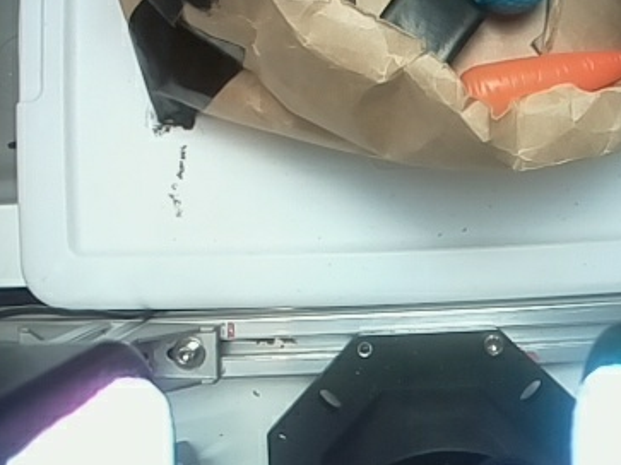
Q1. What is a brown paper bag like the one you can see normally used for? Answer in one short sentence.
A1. It is normally used for carrying or holding things such as groceries.

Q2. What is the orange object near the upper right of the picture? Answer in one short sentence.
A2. It looks like a carrot, probably a toy one.

Q3. Is the spot at column 457, row 221 nearer than 5.8 inches to the camera or not? Return JSON.
A3. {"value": false}

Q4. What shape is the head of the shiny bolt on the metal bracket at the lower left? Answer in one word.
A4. Round

Q5. Tell me how far into the scene the white lid located at column 418, row 219 sits, measured from the camera. I need it in inches. Return JSON.
A5. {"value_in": 11}

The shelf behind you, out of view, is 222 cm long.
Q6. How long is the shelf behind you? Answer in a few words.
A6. 222 cm long

Q7. What is the distance between the white lid located at column 418, row 219 and the spot at column 413, row 113, measured point to point? I need it in inches. Return JSON.
A7. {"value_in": 5}

